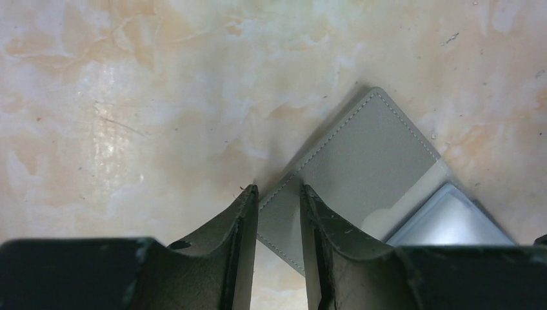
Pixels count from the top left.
Depth reading at the point at [387, 279], in cm? Number only.
Answer: 3.7
For this image, determine the depth of the point at [150, 51]. (in cm) Number only.
Answer: 13.0
Which is the more distant of the point at [342, 234] and the point at [525, 53]?
Answer: point at [525, 53]
Is the point at [236, 115] more distant from the camera than 30 centimetres? (yes/no)
Answer: no
In this photo, does the point at [344, 28] lie less than 10 centimetres from the point the shot was taken from? (yes/no)
Answer: no
Looking at this photo, what's the depth of the point at [275, 63], in cm? Number only.
Answer: 13.9
Checking: how far is the point at [236, 115] from the point at [275, 63], in cm? Number only.
Answer: 3.3
